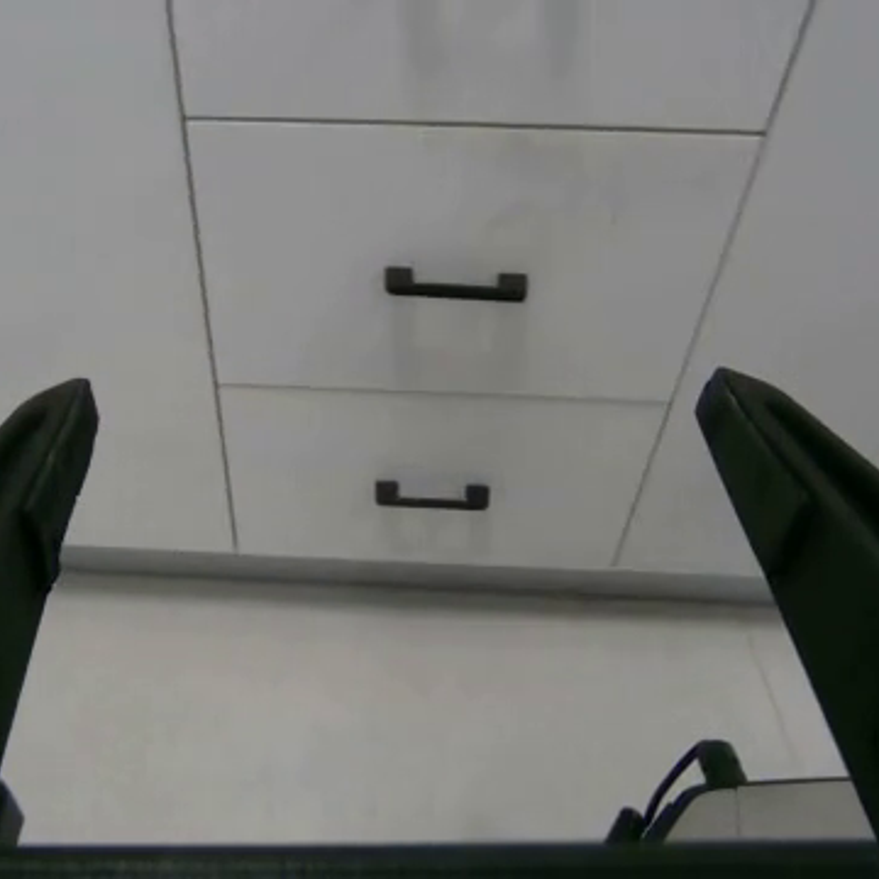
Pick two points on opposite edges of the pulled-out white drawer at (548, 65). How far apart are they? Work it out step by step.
True size ≈ 37.0 cm
Opposite edges: (181, 65), (784, 65)
Size in pixels = 784 - 181 = 603 px
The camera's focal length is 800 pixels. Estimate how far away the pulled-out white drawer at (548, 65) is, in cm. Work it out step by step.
Depth = focal length * true size / size in pixels = 800 * 37.0 / 603 = 49.1 cm
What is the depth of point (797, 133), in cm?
50.4
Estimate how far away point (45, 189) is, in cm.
54.9
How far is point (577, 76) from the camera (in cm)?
48.9
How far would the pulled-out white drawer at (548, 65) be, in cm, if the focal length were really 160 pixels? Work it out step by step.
Depth = focal length * true size / size in pixels = 160 * 37.0 / 603 = 9.8 cm
